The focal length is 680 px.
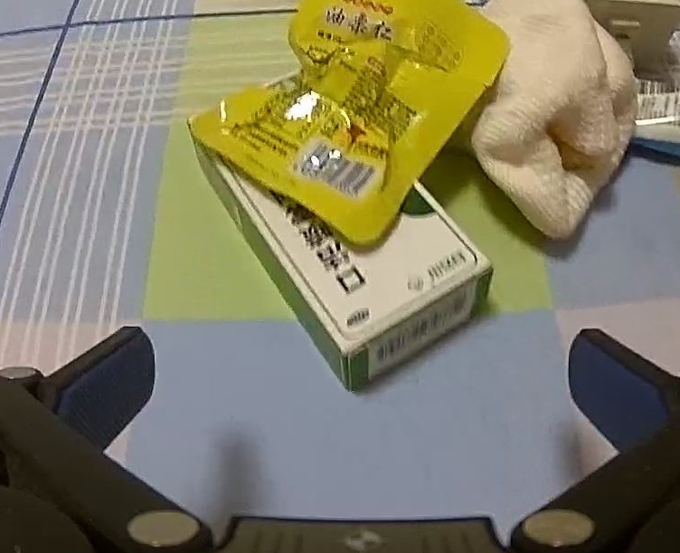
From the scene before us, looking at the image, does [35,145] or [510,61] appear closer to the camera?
[510,61]

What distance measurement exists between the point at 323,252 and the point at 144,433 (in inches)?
3.41

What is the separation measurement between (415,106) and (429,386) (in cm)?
9.7

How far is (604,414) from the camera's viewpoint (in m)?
0.120

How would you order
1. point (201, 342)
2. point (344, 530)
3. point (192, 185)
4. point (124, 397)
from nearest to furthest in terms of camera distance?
point (344, 530) → point (124, 397) → point (201, 342) → point (192, 185)

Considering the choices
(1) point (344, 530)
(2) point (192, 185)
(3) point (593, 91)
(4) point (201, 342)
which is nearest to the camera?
(1) point (344, 530)

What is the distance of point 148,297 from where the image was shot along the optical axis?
24.4cm

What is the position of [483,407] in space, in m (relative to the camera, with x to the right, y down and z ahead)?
(0.047, 0.044, 0.218)

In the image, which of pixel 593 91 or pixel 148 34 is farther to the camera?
pixel 148 34

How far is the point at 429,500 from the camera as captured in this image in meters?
0.204

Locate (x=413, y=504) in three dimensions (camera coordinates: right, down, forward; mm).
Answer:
(22, 72, 203)

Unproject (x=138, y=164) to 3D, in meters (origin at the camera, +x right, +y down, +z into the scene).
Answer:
(-0.086, -0.046, 0.277)

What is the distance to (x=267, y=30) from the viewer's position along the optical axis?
1.031 ft

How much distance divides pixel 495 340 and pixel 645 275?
6.5cm

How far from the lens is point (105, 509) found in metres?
0.067

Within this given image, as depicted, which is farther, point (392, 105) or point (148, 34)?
point (148, 34)

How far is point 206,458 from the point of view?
21.4 centimetres

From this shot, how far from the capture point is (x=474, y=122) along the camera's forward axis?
0.237 metres

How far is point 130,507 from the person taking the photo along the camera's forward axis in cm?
6.8

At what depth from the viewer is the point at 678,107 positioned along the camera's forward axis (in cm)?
24.7

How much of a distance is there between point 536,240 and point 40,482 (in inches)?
8.27

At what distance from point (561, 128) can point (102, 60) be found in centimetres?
22.2

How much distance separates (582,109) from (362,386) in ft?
0.393
